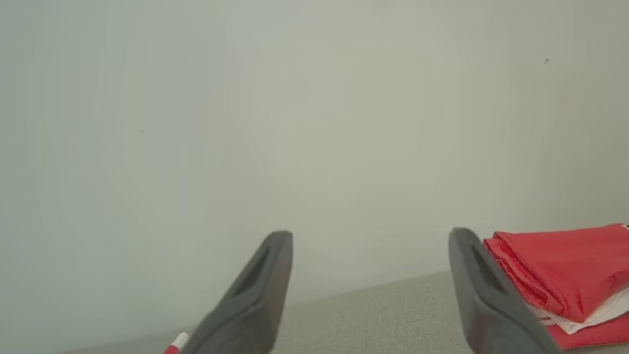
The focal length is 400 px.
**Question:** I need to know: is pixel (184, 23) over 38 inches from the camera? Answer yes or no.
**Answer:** No

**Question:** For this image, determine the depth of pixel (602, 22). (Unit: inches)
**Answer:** Roughly 19.7 inches

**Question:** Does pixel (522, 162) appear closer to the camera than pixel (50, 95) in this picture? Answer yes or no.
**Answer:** Yes

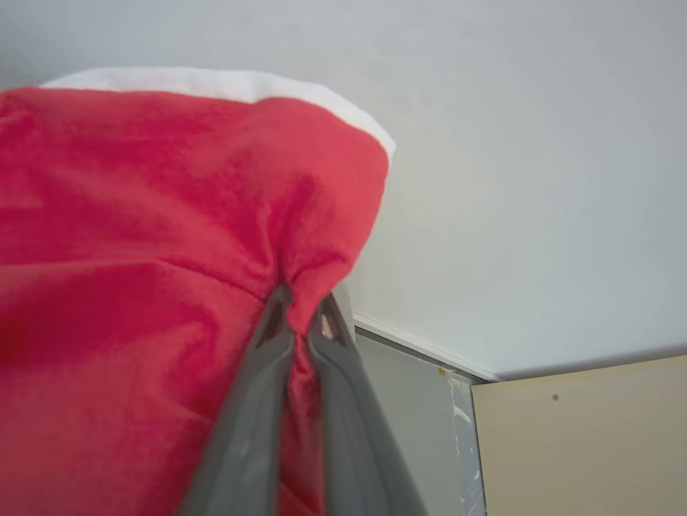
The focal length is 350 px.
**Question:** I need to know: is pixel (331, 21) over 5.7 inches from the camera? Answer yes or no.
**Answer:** Yes

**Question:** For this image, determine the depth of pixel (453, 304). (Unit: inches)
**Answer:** Roughly 23.0 inches

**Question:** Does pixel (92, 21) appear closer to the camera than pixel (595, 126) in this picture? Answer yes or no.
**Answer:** Yes

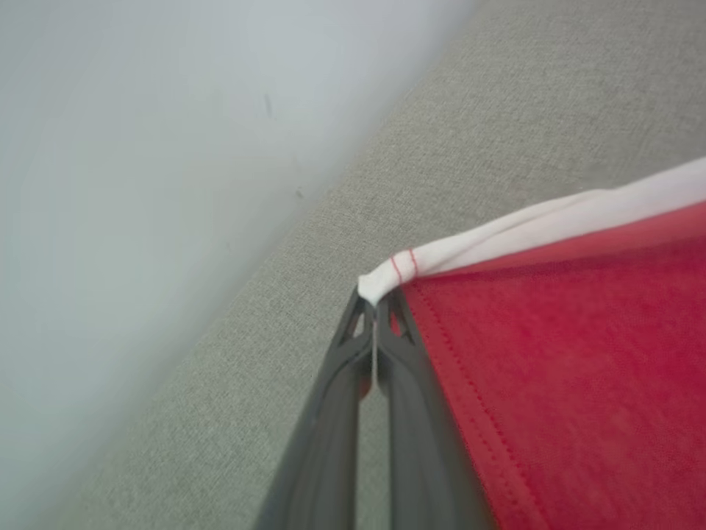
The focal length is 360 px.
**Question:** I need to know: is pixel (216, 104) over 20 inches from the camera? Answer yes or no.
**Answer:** No

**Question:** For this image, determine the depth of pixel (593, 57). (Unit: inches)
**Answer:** Roughly 9.1 inches

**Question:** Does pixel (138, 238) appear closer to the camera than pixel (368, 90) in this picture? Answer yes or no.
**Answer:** Yes

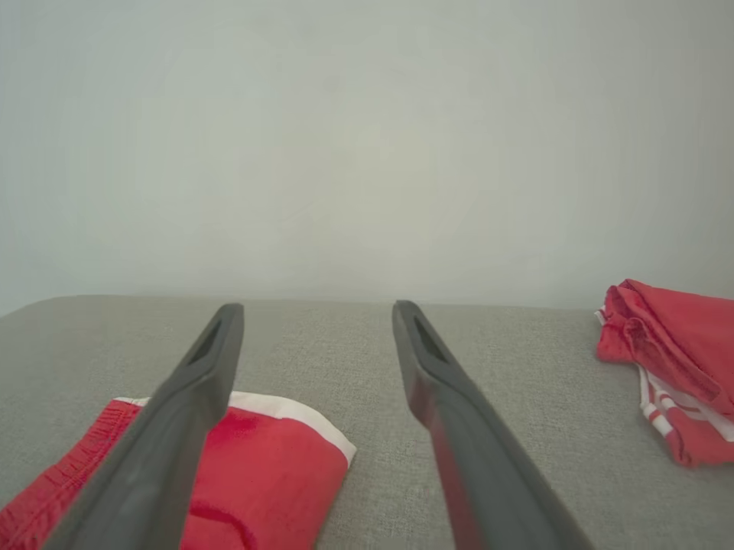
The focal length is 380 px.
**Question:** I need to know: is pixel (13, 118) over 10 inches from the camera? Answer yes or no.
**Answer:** Yes

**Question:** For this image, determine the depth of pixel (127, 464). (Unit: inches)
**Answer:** Roughly 2.2 inches

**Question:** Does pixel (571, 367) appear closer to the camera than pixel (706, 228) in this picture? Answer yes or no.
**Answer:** Yes

